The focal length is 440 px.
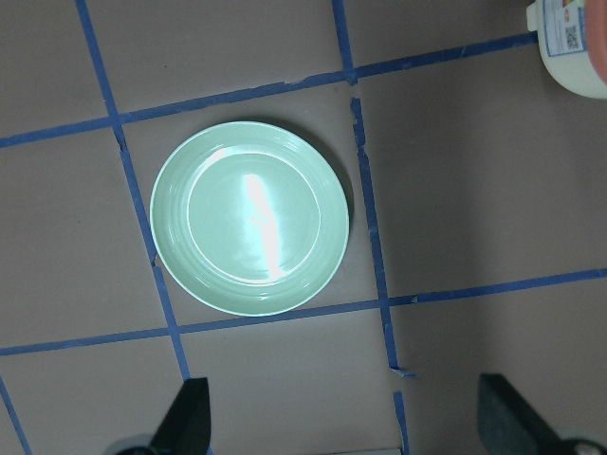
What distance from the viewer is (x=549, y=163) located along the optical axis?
1.391ft

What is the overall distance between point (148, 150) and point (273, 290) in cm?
19.6

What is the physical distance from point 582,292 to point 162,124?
1.532 ft

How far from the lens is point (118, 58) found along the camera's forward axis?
0.428 meters

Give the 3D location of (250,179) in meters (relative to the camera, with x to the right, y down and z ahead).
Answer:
(-0.058, -0.048, 0.448)

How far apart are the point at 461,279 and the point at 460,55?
0.730 feet

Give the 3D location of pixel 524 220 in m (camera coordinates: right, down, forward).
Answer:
(0.219, -0.006, 0.441)

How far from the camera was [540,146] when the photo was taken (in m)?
0.420

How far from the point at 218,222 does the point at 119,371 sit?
0.230 metres

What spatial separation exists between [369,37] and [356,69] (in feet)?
0.099

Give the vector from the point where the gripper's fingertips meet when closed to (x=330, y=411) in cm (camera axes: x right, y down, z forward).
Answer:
(1.5, 16.0, 35.7)

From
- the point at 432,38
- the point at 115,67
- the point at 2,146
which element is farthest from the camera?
the point at 2,146

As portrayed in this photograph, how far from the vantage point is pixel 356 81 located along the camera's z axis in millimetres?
417

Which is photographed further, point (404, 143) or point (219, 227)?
point (219, 227)

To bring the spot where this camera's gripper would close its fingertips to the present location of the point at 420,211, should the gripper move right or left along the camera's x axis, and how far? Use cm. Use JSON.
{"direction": "right", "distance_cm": 10.3}

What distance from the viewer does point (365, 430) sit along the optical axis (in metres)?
0.520

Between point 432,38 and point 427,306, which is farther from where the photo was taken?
point 427,306

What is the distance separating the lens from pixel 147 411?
0.537 m

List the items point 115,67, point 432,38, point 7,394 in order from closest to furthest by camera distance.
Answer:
point 432,38 < point 115,67 < point 7,394

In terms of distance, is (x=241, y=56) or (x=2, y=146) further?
(x=2, y=146)

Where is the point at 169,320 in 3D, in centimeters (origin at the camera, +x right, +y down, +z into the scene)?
(-15.8, 10.8, 50.2)

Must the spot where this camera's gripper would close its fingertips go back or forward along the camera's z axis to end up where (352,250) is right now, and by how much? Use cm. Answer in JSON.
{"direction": "forward", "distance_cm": 30.2}

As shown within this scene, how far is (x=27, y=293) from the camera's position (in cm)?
50.7

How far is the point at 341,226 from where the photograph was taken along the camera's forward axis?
0.446 m

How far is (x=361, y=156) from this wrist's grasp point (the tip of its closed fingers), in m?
0.306

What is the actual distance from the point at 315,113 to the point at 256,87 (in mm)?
62

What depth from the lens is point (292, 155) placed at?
1.427 feet
